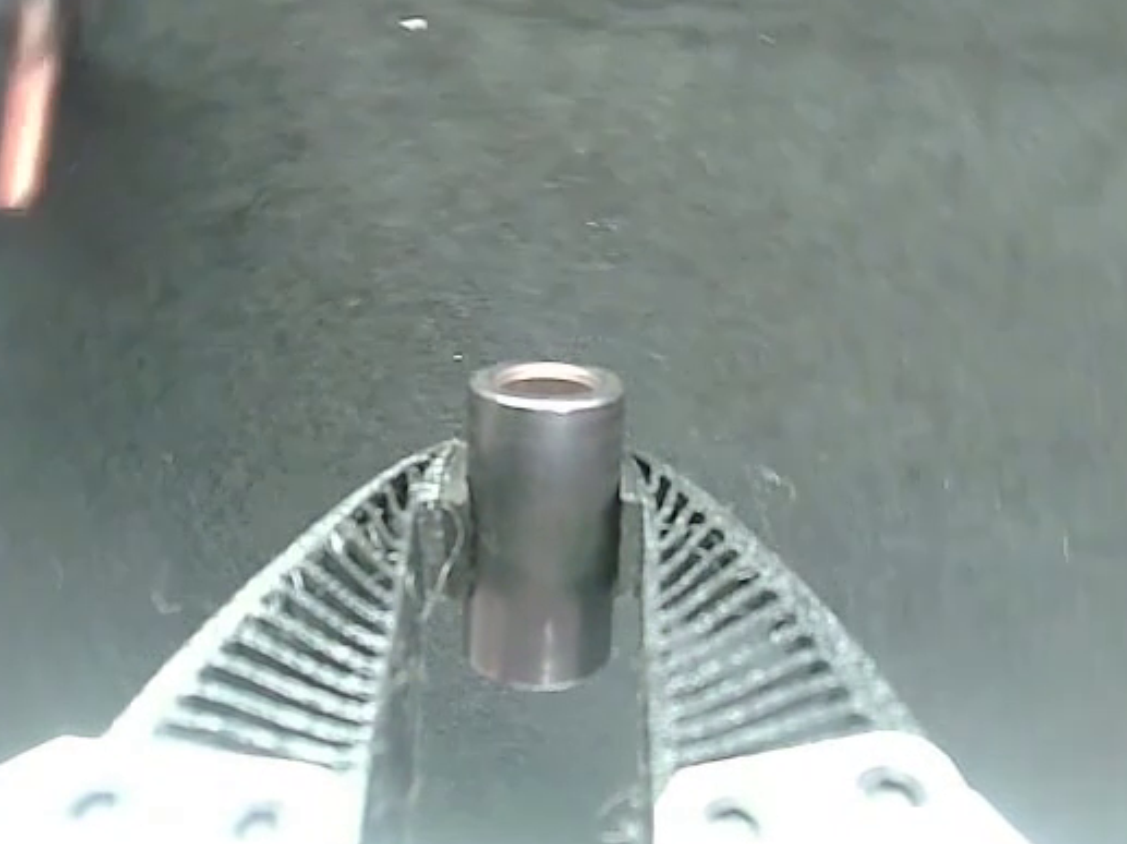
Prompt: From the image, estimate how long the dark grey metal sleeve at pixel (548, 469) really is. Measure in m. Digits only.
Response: 0.039

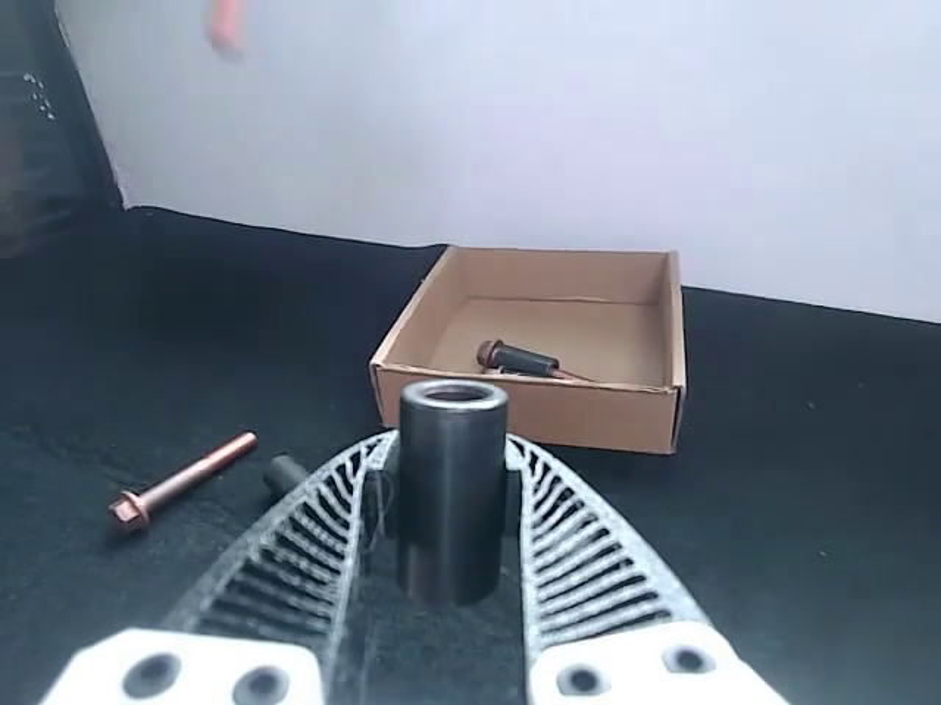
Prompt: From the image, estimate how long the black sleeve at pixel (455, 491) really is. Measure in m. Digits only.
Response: 0.041

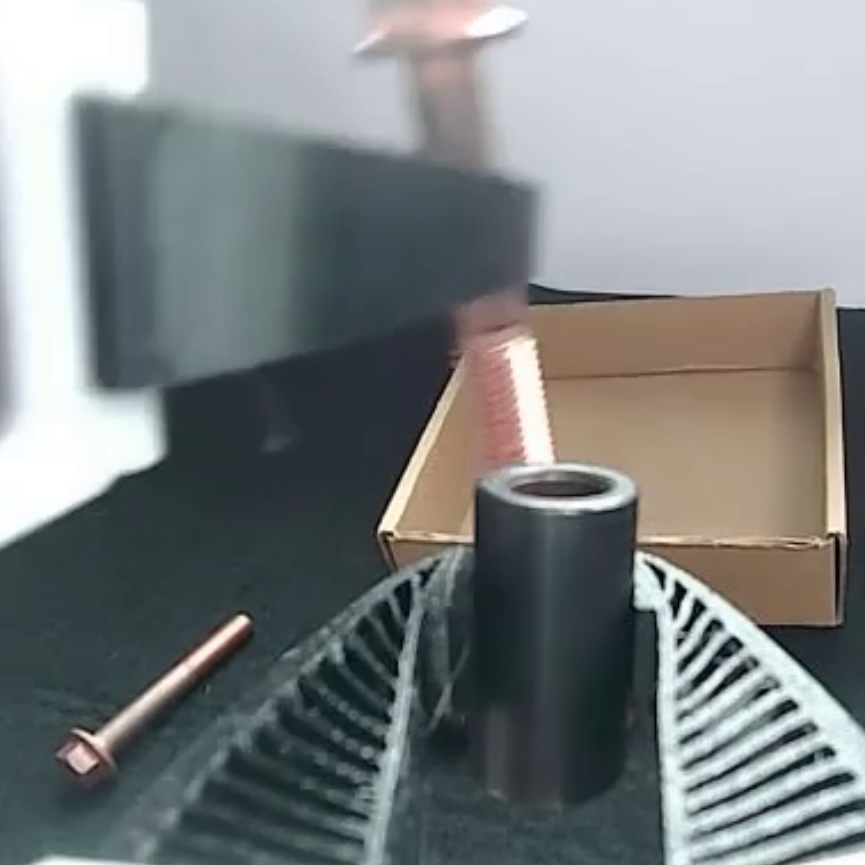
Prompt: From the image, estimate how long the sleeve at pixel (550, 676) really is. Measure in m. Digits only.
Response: 0.040

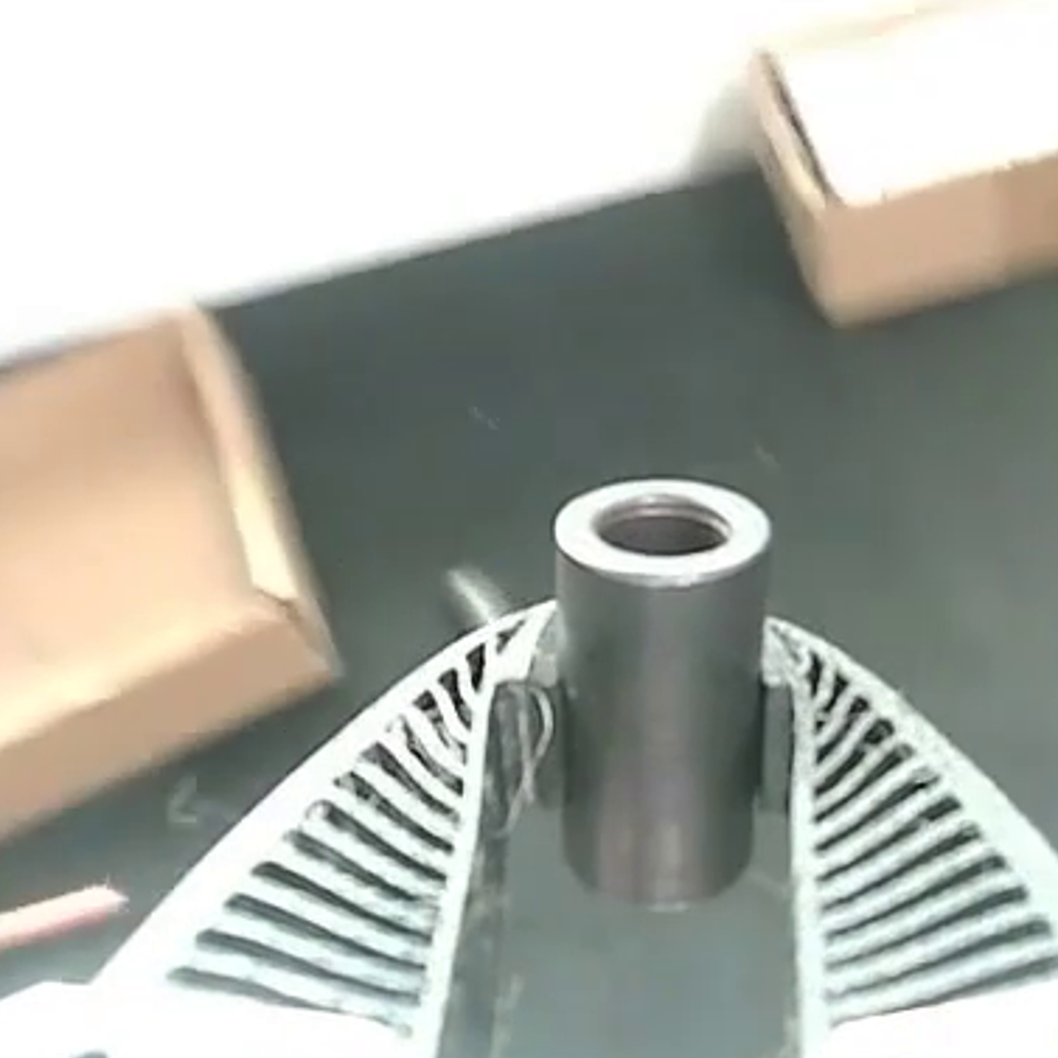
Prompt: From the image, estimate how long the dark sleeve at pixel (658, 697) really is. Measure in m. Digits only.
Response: 0.042

